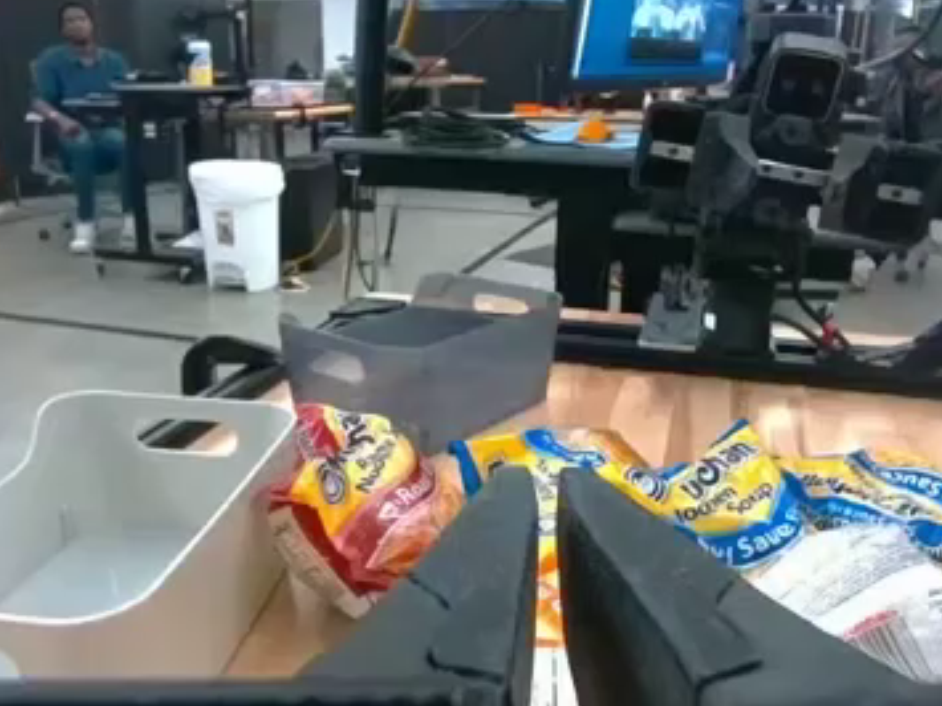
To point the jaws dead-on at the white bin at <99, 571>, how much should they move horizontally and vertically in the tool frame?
It's 0.205 m left and 0.205 m down in the gripper's frame.
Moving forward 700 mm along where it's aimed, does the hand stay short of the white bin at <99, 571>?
no
